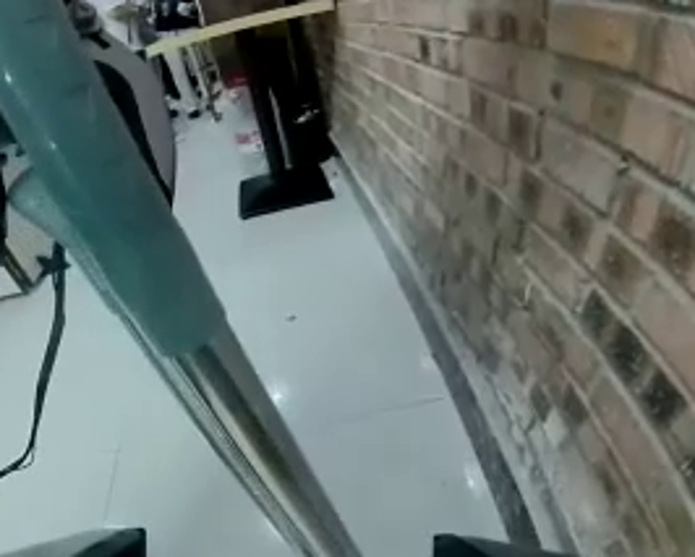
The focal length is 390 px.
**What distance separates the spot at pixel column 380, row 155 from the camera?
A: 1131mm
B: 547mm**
A

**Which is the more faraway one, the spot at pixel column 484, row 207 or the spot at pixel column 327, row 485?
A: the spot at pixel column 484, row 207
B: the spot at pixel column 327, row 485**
B

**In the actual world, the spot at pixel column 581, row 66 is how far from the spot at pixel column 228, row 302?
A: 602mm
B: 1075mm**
B

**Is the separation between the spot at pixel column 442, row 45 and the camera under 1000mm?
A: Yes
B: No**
A

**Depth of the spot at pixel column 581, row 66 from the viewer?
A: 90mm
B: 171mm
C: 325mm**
C

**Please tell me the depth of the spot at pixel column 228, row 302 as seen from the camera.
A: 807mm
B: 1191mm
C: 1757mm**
B

